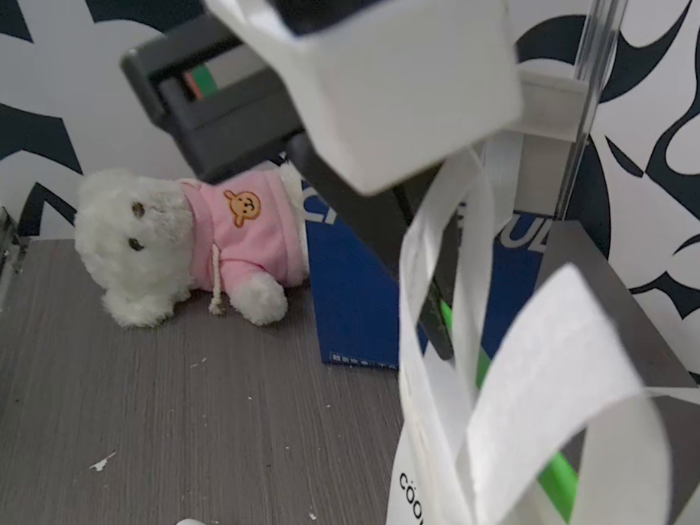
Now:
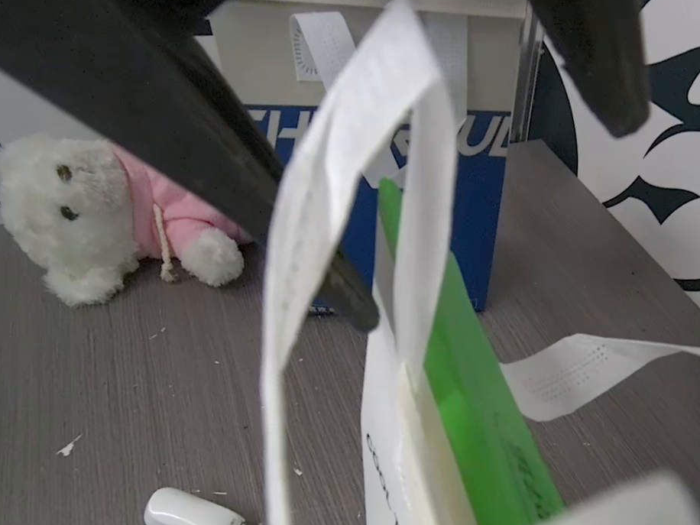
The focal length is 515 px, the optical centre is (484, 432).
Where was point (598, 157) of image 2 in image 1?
[630, 247]
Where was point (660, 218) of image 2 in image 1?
[682, 314]
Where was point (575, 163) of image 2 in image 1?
[607, 248]
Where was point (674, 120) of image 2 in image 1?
out of view
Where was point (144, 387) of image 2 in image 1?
[179, 414]
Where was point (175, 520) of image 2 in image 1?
out of view
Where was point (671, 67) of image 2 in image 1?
out of view
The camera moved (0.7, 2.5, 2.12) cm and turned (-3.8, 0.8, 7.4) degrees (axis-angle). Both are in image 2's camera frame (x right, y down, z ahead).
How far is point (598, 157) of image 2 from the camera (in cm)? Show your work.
In image 1: (630, 247)
Lens distortion: small, but non-square pixels can throw off triangulation
Depth ≈ 65.2 cm
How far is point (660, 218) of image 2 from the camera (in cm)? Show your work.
In image 1: (682, 314)
Lens distortion: small, but non-square pixels can throw off triangulation
Depth ≈ 59.2 cm
